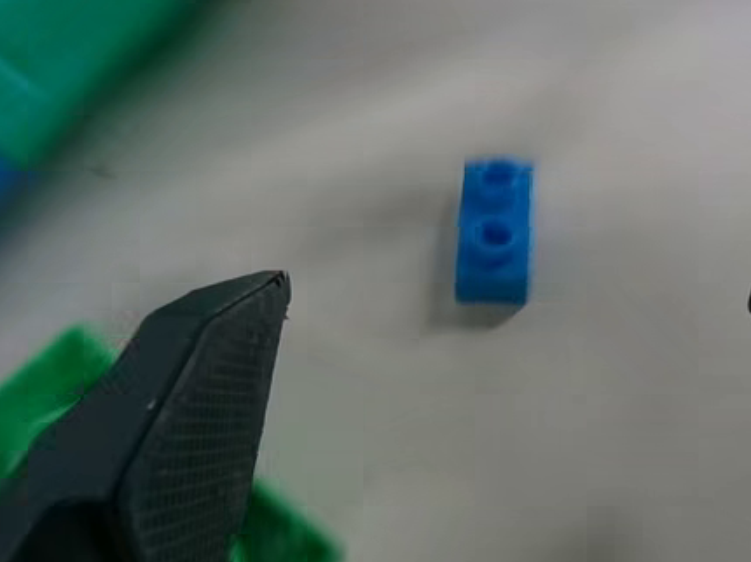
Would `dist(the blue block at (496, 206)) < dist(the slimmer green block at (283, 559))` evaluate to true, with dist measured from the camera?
no
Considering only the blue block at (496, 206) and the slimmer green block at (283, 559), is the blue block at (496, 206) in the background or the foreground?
the background
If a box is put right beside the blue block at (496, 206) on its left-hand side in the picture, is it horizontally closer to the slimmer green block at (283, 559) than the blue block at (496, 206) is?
yes
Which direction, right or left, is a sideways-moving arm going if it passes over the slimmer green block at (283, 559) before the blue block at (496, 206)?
right
